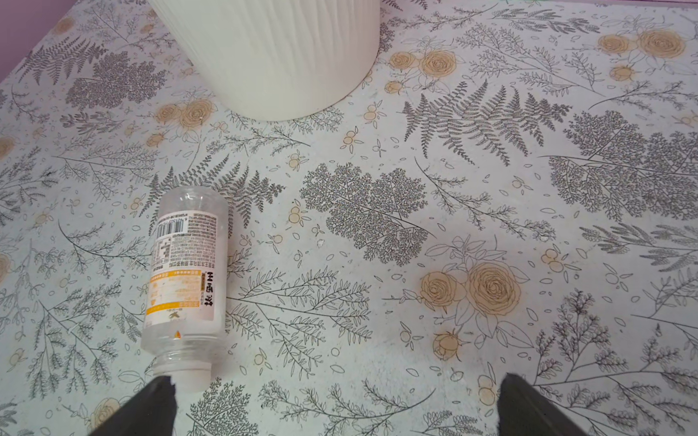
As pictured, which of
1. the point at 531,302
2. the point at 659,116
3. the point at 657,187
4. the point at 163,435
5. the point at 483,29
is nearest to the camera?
the point at 163,435

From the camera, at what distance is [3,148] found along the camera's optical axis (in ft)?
1.377

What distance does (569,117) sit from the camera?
0.319 m

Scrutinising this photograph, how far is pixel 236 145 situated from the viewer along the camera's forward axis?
36.4 centimetres

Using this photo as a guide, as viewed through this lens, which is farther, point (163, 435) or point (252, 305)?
point (252, 305)

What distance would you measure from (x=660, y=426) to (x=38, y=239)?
1.826 ft

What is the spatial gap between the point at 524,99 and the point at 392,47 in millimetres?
158

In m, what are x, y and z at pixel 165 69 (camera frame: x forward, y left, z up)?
(0.439, 0.251, 0.191)

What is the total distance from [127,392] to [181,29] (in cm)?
29.1

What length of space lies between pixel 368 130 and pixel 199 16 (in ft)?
0.585

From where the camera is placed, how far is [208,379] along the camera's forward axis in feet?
0.785

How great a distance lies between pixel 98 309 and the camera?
0.305m

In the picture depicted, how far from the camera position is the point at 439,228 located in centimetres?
29.2

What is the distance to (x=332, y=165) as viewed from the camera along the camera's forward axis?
335 millimetres

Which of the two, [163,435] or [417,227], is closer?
[163,435]

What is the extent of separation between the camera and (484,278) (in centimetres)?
27.0

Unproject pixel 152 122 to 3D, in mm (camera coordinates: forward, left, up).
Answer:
(399, 244, 111)

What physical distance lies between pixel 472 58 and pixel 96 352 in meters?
0.459

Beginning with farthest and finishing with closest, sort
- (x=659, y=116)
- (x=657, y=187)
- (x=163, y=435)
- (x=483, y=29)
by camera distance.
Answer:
1. (x=483, y=29)
2. (x=659, y=116)
3. (x=657, y=187)
4. (x=163, y=435)

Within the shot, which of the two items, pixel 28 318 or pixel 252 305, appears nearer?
pixel 252 305

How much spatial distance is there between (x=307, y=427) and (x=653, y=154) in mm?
351

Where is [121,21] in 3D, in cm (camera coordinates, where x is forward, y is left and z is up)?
(50.7, 36.4, 29.4)

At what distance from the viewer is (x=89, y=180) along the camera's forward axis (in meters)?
0.374
